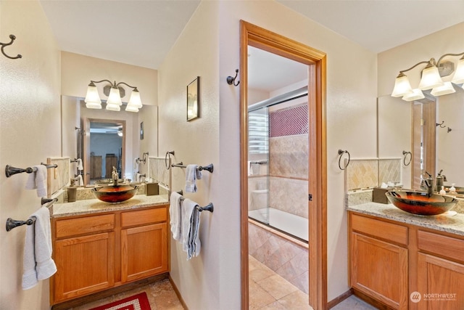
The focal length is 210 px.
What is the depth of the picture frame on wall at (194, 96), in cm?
165.7
